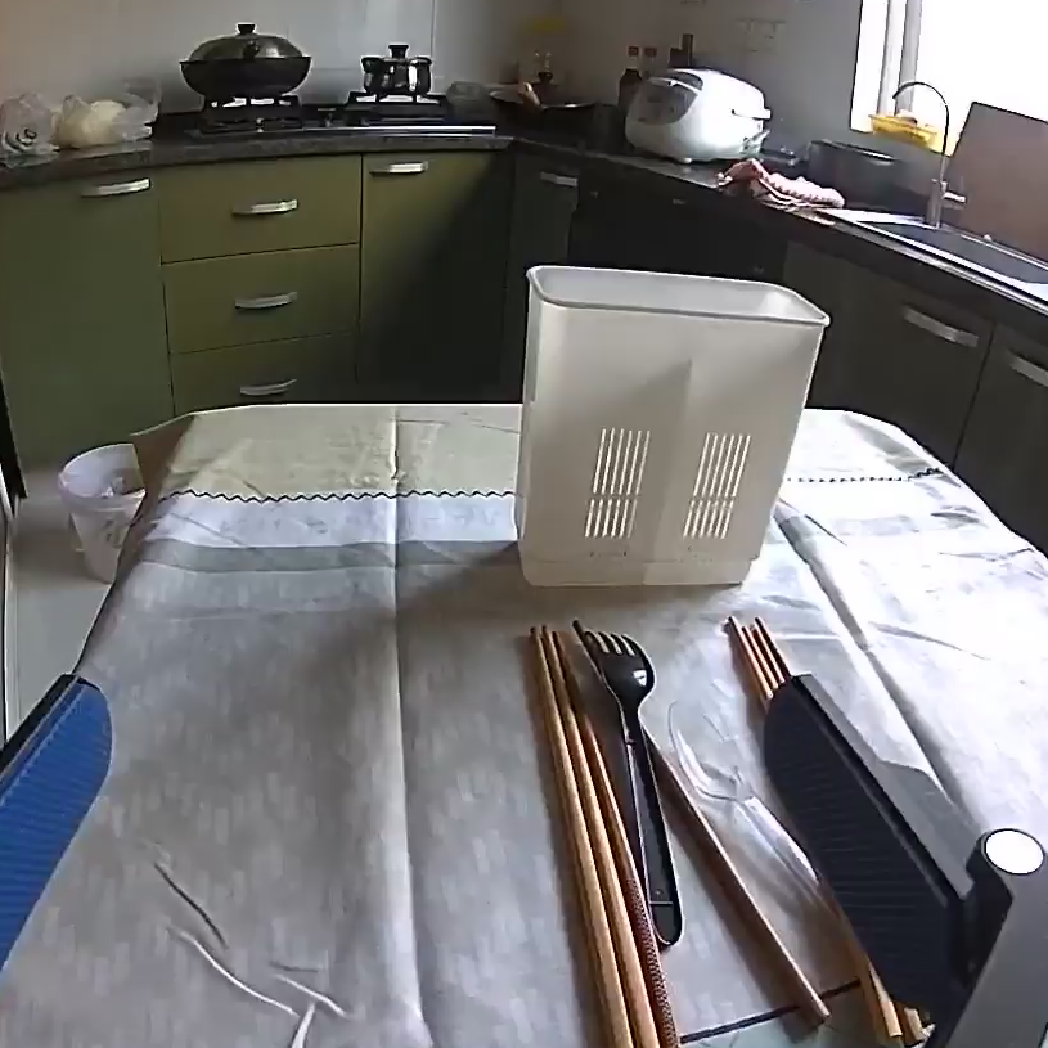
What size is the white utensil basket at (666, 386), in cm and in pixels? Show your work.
True size ≈ 16.5 cm
Edges: (661, 584), (679, 276)
Apparent size = √((679 − 661)² + (584 − 276)²) = 309 px
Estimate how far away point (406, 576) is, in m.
0.425
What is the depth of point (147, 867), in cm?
25.6
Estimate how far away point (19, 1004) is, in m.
0.194
